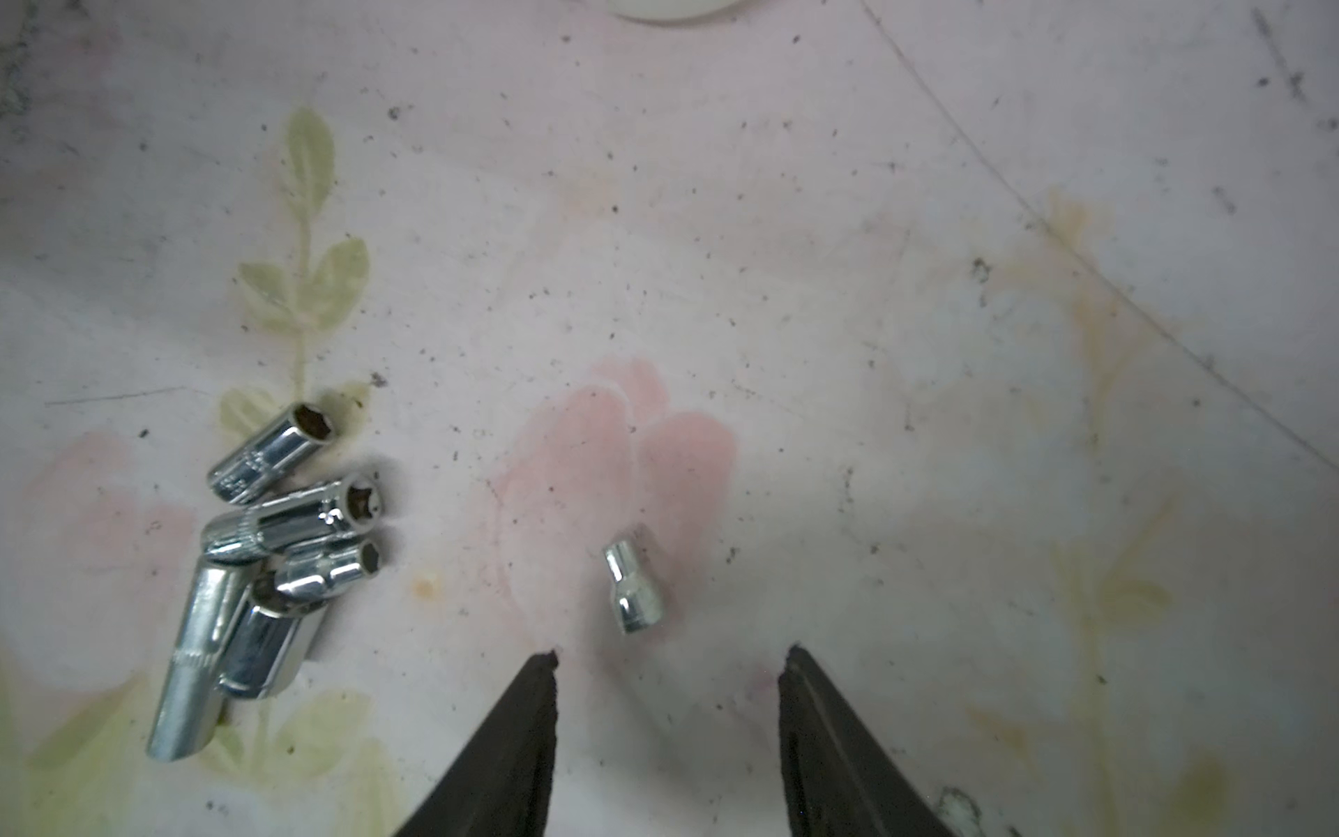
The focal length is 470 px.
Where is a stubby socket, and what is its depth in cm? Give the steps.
Position in the image: (281, 446)
Opposite edges: (254, 434), (285, 474)
Size in pixels = sqrt((285 - 254)^2 + (474 - 434)^2) = 51 px
Actual size: about 1.1 cm
Depth = focal length * actual size / size in pixels = 470 * 1.1 / 51 = 10.1 cm
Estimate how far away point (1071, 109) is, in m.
0.10
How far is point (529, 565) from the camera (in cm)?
11.4
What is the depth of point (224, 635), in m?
0.11
